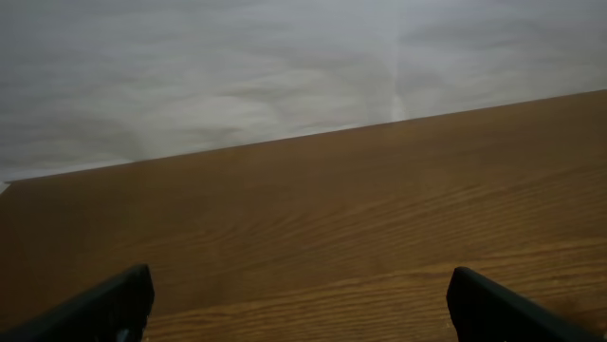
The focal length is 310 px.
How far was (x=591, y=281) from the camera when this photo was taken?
0.276 m

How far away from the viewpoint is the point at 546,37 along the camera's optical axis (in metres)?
0.609

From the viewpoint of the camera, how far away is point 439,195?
41.5cm

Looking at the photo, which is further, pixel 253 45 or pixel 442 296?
pixel 253 45

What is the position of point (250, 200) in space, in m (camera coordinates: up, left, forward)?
(-0.043, 0.068, 0.458)

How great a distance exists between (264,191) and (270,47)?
27.3 cm

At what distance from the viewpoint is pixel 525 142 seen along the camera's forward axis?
0.514 m

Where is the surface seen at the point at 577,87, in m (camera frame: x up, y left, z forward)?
(0.184, -0.617, 0.671)

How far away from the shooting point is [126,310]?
86 millimetres

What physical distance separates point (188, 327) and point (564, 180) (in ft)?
1.639

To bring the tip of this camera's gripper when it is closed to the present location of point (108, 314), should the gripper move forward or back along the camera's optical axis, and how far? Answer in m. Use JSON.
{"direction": "back", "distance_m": 0.017}

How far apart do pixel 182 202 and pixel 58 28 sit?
1.203 feet

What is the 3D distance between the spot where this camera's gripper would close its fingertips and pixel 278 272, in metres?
0.248

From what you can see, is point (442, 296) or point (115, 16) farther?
point (115, 16)

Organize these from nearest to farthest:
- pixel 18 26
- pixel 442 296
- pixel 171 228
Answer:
1. pixel 442 296
2. pixel 171 228
3. pixel 18 26

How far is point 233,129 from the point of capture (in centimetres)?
63.1

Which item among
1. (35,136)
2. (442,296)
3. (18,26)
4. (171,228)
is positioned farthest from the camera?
(35,136)

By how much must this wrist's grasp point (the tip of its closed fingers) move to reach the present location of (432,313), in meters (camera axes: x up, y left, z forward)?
(-0.089, -0.120, 0.173)

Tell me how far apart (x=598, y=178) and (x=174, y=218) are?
0.584 meters

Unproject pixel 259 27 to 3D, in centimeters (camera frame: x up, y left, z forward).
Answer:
(25.7, 6.6, 54.6)

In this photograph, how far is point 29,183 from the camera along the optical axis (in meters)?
0.610

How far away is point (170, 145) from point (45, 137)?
232mm

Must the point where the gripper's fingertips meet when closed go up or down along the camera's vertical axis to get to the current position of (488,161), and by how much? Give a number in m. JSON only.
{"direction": "up", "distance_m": 0.053}

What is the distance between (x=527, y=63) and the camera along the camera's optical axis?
63.0 cm

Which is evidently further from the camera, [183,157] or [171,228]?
[183,157]

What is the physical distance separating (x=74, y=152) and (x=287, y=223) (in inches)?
19.52

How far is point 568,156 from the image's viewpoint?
46.3 cm
